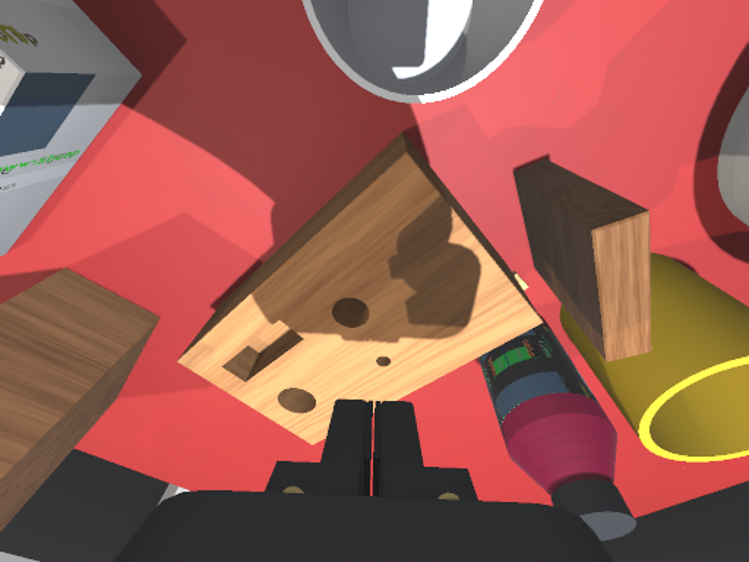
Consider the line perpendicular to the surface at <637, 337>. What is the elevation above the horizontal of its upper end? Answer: 90°
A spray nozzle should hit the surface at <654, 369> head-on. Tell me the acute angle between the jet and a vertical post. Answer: 90°
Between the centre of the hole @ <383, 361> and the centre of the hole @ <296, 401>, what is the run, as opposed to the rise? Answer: 0.067 meters
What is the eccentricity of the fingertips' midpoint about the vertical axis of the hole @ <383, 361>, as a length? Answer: 0.026 meters
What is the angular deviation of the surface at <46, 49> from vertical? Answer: 0°
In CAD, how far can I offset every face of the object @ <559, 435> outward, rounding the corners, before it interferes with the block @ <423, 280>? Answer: 0.031 meters
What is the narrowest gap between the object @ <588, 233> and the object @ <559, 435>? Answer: 0.035 meters
